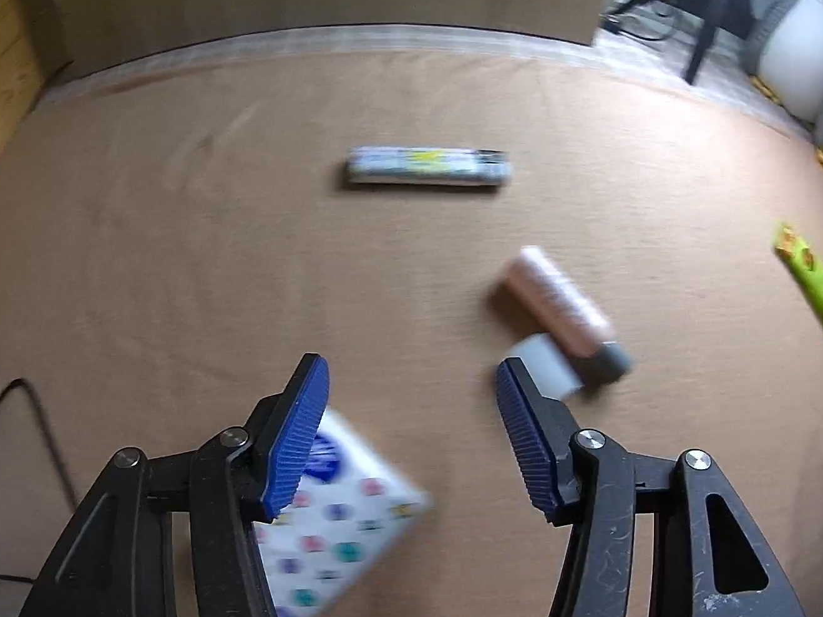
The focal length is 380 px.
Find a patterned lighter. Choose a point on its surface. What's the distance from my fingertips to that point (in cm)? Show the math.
Where the fingertips would meet: at (412, 361), depth ≈ 13.1 cm
Patterned lighter: at (430, 165), depth ≈ 19.3 cm
Forward = object depth - fingertip depth = 19.3 - 13.1 = 6.2 cm
Right of the fingertips ≈ 0.9 cm
Down from the fingertips ≈ -8.4 cm
Total distance = √(forward² + right² + down²) = √(6.2² + 0.9² + (-8.4)²) = 10.5 cm
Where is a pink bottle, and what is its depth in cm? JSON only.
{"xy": [561, 304], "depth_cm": 15.2}
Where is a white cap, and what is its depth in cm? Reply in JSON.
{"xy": [545, 367], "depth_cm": 14.5}
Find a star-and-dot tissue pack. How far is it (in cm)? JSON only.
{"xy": [342, 516], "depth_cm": 12.5}
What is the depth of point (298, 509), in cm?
12.5
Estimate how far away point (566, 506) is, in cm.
6.0
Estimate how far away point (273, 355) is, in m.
0.155
